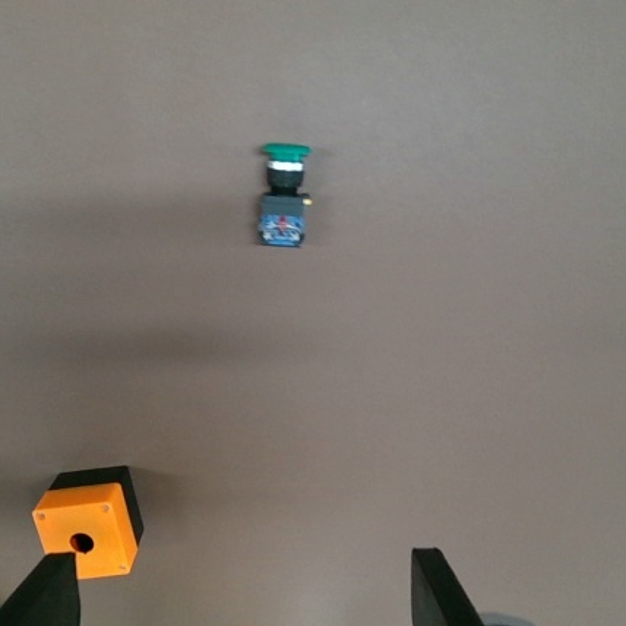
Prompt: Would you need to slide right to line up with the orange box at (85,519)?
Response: No.

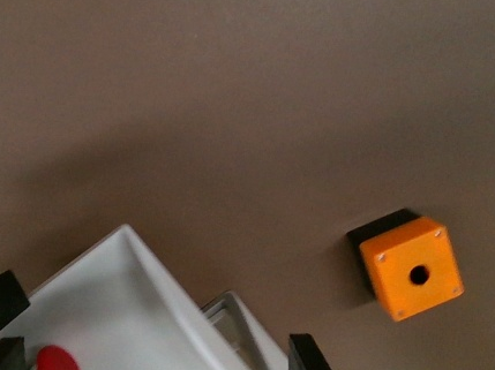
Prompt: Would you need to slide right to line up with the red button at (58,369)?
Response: No.

